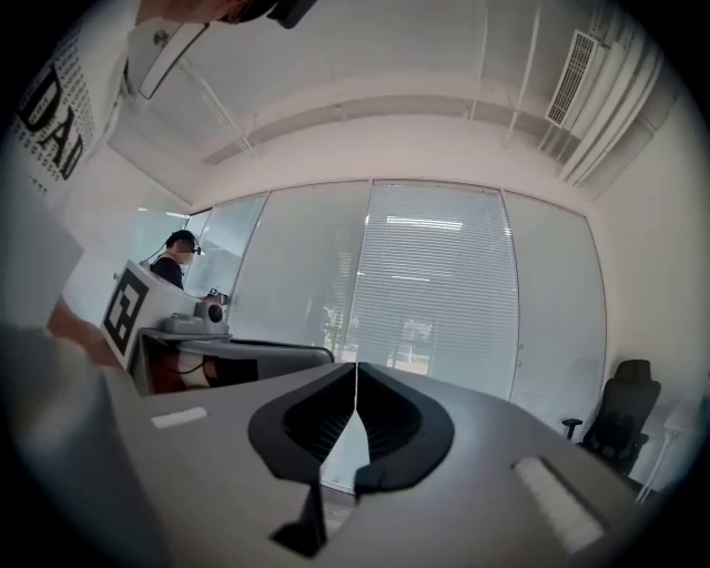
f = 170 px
Q: The spot at pixel (293, 150): how much farther than the spot at pixel (359, 162), in meters? Use a full sentence.
A: Behind the spot at pixel (359, 162), at a greater camera distance, sits the spot at pixel (293, 150), by 0.25 m.
Q: Check whether the distance from the camera to the spot at pixel (282, 264) is below 2 m.
A: yes
Q: Give me the range from the camera to the spot at pixel (229, 224). (Unit: meters) Tell me briefly.
A: The depth of the spot at pixel (229, 224) is 1.52 m.
Q: What depth does the camera see the spot at pixel (377, 146) at, in meters? Use a full sentence.
A: The photo places the spot at pixel (377, 146) at a depth of 1.37 m.
Q: Would the spot at pixel (225, 286) be more than 1 m from the camera in this shot?
A: yes
